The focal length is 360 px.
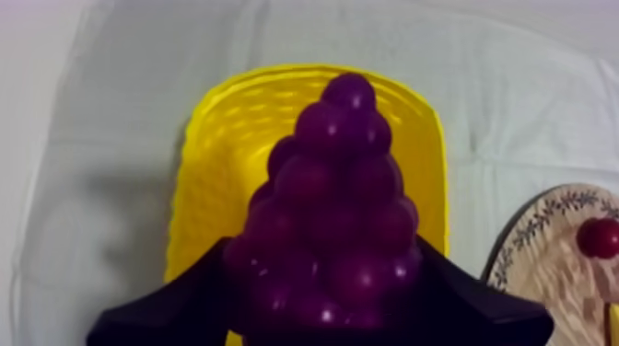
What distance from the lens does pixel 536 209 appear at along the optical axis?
34.5 centimetres

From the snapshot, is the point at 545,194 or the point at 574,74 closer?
the point at 545,194

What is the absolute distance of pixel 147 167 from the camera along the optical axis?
1.183 ft

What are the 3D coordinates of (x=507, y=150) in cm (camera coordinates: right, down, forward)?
(23.4, -3.0, 37.5)

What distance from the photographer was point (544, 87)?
1.317 feet

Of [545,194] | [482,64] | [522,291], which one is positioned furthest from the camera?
[482,64]

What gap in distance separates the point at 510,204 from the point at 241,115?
305mm

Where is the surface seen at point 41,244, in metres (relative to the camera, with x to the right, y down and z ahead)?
(-0.319, 0.082, 0.331)

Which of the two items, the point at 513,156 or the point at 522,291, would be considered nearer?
the point at 522,291

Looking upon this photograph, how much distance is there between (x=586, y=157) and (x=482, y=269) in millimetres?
233

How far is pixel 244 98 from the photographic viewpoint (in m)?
0.29

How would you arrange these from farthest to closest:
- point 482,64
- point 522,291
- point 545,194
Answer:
point 482,64
point 545,194
point 522,291

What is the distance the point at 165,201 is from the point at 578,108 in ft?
1.81

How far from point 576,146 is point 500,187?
0.501 ft

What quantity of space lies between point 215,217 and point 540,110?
415 mm

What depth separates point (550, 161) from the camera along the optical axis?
14.70 inches

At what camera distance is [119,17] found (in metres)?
0.42

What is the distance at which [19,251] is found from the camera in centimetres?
32.4

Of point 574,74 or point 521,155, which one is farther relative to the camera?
point 574,74

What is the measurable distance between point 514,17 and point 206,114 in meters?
0.46

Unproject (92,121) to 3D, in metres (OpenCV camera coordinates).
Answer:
(-0.265, -0.067, 0.374)

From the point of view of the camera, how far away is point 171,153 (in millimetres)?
365

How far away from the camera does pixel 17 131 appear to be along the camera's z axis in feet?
1.07
